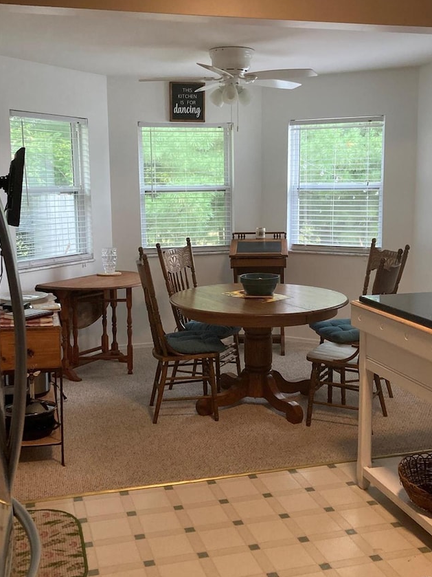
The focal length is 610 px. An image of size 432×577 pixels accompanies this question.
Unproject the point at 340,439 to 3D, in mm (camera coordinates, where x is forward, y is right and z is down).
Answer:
(3388, 688, 832)

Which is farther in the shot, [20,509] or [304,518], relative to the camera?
[304,518]

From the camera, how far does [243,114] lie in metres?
5.47

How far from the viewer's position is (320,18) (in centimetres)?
309

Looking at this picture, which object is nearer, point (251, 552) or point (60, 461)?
point (251, 552)

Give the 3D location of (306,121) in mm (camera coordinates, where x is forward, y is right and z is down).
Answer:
(5385, 798, -1468)

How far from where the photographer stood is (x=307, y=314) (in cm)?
340

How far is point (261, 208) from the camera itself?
5.70 m

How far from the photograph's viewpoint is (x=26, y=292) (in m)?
4.14

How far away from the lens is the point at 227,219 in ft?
18.5

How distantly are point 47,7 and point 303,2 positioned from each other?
4.09ft

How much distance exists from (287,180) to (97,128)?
67.9 inches

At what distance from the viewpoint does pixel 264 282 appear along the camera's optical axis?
12.4ft

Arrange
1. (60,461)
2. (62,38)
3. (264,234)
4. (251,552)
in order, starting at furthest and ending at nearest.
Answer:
(264,234) > (62,38) > (60,461) > (251,552)

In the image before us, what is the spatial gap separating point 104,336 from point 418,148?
2984 mm

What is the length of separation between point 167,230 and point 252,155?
1.04 meters

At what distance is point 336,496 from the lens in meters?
2.76

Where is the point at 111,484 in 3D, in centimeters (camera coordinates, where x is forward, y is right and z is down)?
(290, -49, 93)

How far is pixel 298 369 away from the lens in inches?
185

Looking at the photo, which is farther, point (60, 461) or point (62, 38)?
point (62, 38)

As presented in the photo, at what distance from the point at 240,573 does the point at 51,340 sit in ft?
4.53

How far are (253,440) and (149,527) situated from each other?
0.99 metres

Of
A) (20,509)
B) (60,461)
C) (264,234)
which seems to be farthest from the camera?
(264,234)
